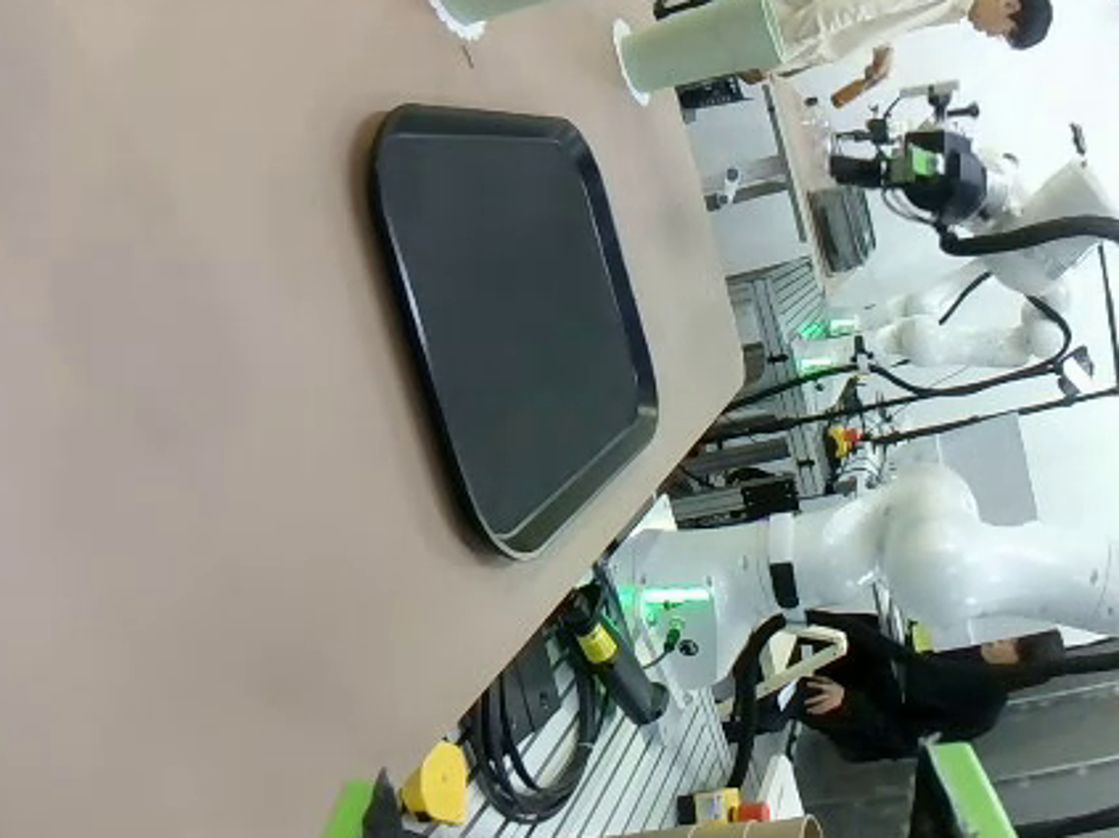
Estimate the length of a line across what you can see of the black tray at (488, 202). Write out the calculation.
True span ≈ 26.7 cm
Edge pixels: (463, 109), (573, 515)
Apparent span = sqrt((573 - 463)^2 + (515 - 109)^2) = 421 px
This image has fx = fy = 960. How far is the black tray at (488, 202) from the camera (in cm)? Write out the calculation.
Distance from the camera = focal length * true span / apparent span = 960 * 26.7 / 421 = 60.9 cm
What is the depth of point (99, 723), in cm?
25.0
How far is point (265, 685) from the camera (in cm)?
32.7
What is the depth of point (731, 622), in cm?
101.6
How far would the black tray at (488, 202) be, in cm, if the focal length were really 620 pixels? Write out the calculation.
Distance from the camera = focal length * true span / apparent span = 620 * 26.7 / 421 = 39.3 cm
